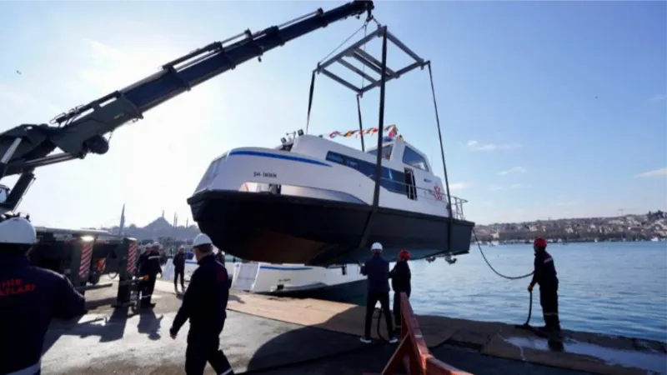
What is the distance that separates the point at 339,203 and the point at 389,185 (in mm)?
2260

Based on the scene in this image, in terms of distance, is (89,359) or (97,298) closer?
(89,359)

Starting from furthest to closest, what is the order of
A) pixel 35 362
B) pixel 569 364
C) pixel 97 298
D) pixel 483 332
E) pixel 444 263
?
pixel 444 263, pixel 97 298, pixel 483 332, pixel 569 364, pixel 35 362

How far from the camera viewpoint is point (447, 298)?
1725 cm

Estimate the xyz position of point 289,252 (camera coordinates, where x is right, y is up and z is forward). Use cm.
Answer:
(-84, -124, 641)

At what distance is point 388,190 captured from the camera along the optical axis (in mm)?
7809

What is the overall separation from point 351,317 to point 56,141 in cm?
760

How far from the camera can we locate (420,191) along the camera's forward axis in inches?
355

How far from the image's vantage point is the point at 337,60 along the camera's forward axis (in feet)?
28.9

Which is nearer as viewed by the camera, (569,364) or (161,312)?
(569,364)

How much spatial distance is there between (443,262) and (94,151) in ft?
195

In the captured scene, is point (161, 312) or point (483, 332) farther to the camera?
point (161, 312)

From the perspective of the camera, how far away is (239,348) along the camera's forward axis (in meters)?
4.46

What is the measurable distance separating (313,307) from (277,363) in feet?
11.5

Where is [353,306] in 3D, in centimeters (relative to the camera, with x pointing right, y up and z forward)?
(45, -264, 745)

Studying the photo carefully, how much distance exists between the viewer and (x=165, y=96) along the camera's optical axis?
27.9 ft

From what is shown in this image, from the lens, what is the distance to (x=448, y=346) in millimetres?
4492

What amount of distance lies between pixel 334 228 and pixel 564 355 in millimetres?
3720

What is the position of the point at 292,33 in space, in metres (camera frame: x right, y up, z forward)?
(-1.19, 4.44, 9.66)

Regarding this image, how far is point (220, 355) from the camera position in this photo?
2.97 m

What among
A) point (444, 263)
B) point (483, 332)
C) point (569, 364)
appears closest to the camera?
point (569, 364)

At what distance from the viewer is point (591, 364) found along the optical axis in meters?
3.65

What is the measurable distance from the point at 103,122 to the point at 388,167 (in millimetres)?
6927
